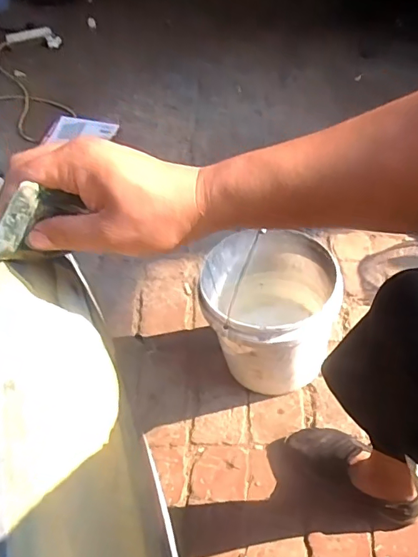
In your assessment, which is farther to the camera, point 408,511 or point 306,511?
point 306,511

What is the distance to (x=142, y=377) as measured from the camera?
42.02 inches

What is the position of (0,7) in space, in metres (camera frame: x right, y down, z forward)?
(-0.795, -1.052, 2.332)

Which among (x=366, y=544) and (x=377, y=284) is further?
(x=377, y=284)

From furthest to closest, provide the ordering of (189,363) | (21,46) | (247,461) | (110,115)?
(21,46) → (110,115) → (189,363) → (247,461)

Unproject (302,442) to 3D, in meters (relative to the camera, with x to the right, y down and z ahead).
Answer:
(0.187, 0.326, 0.878)

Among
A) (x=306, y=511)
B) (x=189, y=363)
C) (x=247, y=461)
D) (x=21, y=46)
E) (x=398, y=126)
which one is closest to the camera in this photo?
(x=398, y=126)

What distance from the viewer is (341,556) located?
75.9 cm

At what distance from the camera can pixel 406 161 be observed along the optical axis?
0.316 meters

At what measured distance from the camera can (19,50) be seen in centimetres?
215.6

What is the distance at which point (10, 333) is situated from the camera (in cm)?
36.1

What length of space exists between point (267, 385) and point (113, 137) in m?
1.160

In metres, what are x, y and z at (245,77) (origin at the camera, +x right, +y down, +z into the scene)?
(0.169, -0.741, 1.979)

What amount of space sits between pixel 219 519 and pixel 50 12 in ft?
7.518

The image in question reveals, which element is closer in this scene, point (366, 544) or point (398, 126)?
point (398, 126)

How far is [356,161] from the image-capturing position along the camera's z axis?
12.86 inches

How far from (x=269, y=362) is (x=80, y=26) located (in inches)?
78.70

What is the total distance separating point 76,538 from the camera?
26.4 centimetres

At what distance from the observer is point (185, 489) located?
89.3cm

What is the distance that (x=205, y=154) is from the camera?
5.141 ft

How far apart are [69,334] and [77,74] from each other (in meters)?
1.872

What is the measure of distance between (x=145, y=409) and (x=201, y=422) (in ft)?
0.409

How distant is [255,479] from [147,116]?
127.7 cm
